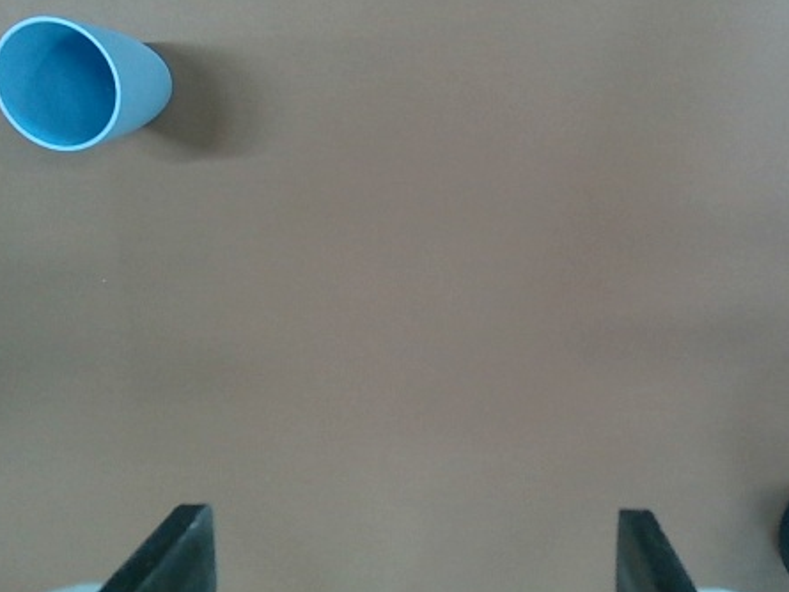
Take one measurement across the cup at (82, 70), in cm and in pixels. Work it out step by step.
True span ≈ 8.1 cm
Opposite edges: (64, 150), (93, 26)
Span in pixels = √((93 − 64)² + (150 − 26)²) = 127 px
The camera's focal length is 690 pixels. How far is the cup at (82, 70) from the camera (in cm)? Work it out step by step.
Distance = focal length × true span ÷ span in pixels = 690 × 8.1 ÷ 127 = 44.0 cm
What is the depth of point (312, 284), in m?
0.559
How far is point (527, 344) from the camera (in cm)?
57.2
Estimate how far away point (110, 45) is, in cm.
42.2
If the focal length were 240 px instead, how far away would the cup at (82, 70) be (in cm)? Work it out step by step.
Distance = focal length × true span ÷ span in pixels = 240 × 8.1 ÷ 127 = 15.3 cm
